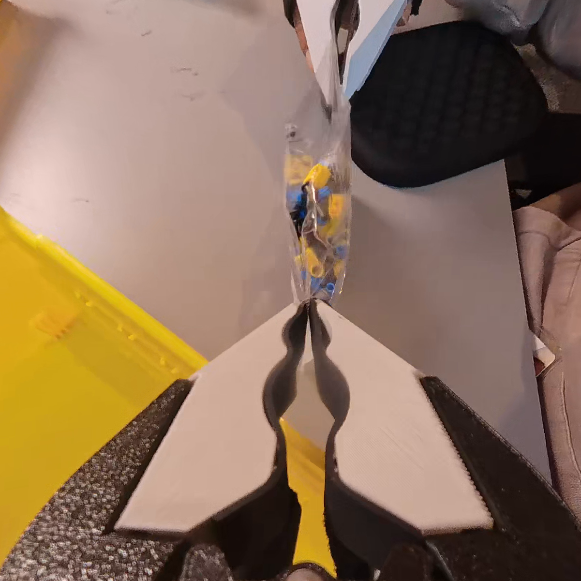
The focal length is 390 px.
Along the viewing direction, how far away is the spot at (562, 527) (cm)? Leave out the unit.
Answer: 5.6
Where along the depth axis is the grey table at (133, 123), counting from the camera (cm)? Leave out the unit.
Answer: 30.9
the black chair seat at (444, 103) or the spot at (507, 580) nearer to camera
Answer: spot at (507, 580)
